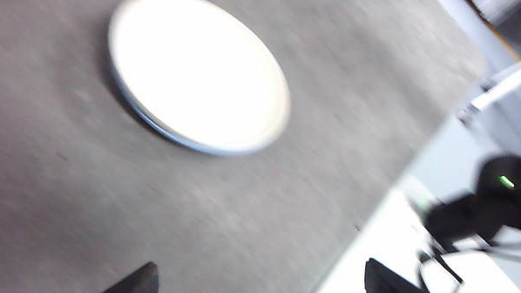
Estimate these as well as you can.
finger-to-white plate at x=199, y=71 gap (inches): 14.7
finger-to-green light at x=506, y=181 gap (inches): 15.5
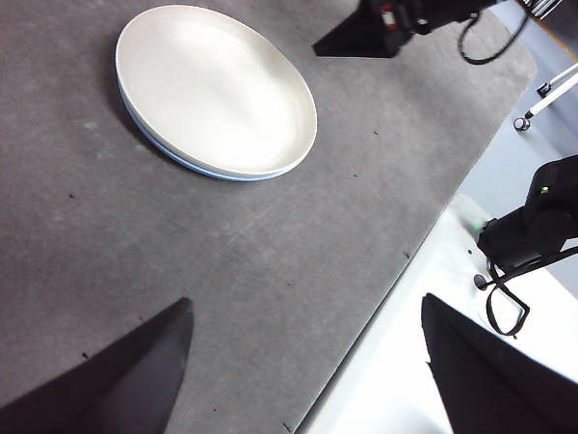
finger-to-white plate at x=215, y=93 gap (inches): 14.7
